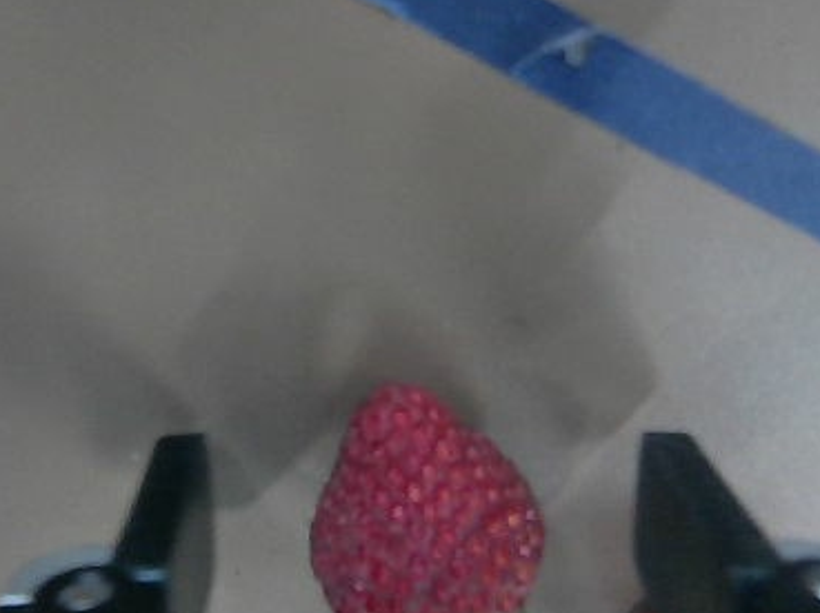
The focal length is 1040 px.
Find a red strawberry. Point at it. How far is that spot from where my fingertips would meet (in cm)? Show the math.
Where the fingertips would meet: at (422, 486), depth ≈ 15.9 cm
Red strawberry: at (427, 527), depth ≈ 13.1 cm
Forward = object depth − fingertip depth = 13.1 − 15.9 = -2.8 cm
Right of the fingertips ≈ -0.1 cm
Down from the fingertips ≈ -0.2 cm
Straight-line distance = √(forward² + right² + down²) = √((-2.8)² + (-0.1)² + (-0.2)²) = 2.8 cm
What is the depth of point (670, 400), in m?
0.15
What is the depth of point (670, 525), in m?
0.14
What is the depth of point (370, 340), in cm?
13.8
